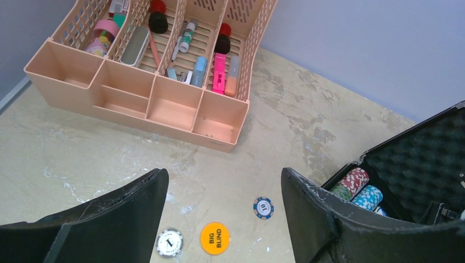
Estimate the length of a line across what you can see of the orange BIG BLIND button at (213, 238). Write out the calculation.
Physical span ~ 4.8 cm
Endpoints: (200, 238), (229, 238)
Span in the image = 229 - 200 = 29 px
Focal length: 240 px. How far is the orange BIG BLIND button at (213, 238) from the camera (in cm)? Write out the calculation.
Depth = focal length * physical span / span in the image = 240 * 4.8 / 29 = 39.7 cm
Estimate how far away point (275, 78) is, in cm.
59.2
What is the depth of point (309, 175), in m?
0.496
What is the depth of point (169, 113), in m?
0.428
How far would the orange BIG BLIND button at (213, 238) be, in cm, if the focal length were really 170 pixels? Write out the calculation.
Depth = focal length * physical span / span in the image = 170 * 4.8 / 29 = 28.1 cm
